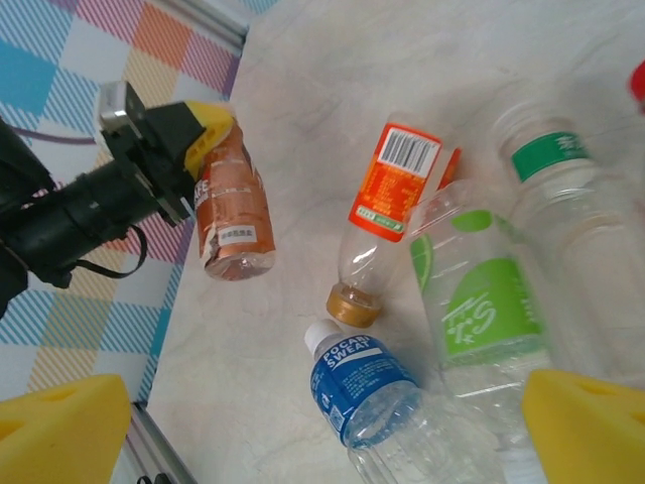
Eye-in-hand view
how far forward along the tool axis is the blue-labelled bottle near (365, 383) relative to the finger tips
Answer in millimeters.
Moving straight along its axis, the tool tip reaches the level of the blue-labelled bottle near (365, 383) after 112 millimeters.
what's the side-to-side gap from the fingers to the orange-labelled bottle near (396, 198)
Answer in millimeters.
The horizontal offset in the image from the tool tip to the orange-labelled bottle near (396, 198) is 51 millimeters right.
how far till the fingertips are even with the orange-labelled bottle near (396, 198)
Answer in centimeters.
Counting only the direction the gripper points, the orange-labelled bottle near (396, 198) is ahead of the jaw tips by 18.6 centimeters.
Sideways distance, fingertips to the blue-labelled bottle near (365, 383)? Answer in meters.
The lateral offset of the blue-labelled bottle near (365, 383) from the gripper fingertips is 0.027 meters right.
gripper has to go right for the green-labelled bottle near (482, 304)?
yes
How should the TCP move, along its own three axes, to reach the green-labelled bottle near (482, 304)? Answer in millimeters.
The fingertips will meet the green-labelled bottle near (482, 304) after a gripper-frame move of 81 millimeters right, 42 millimeters down and 97 millimeters forward.
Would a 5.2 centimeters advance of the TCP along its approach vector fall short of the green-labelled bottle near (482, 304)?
yes
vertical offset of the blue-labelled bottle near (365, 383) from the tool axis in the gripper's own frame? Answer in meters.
The up/down move of the end effector in its own frame that lines it up with the blue-labelled bottle near (365, 383) is 0.112 meters down.
